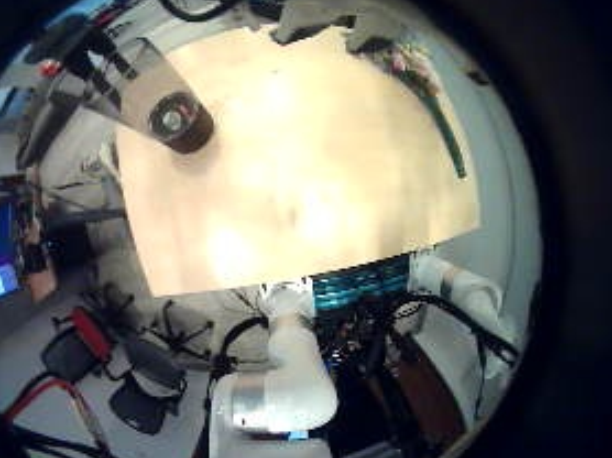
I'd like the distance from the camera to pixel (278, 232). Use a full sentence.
In this image, the depth of pixel (278, 232) is roughly 361 mm.
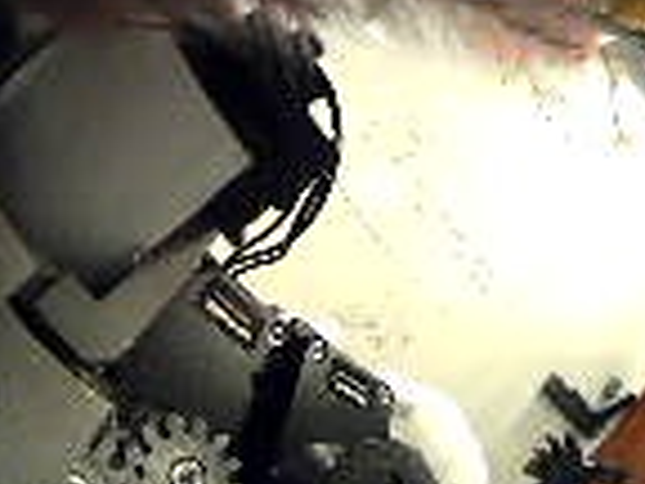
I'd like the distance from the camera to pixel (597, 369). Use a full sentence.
In this image, the depth of pixel (597, 369) is roughly 1315 mm.
